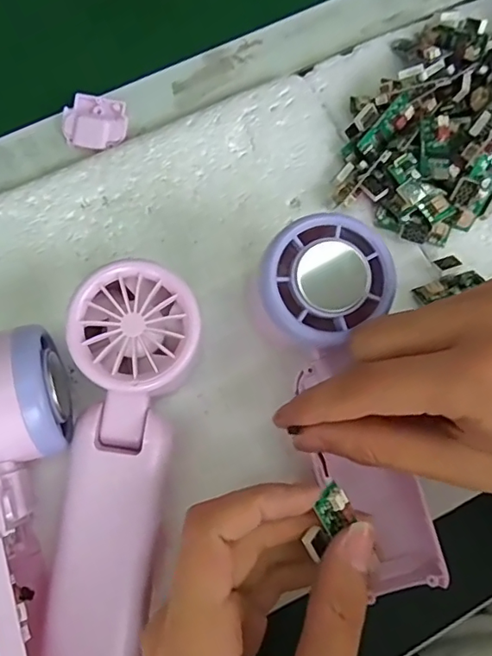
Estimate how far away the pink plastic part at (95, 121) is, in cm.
30.6
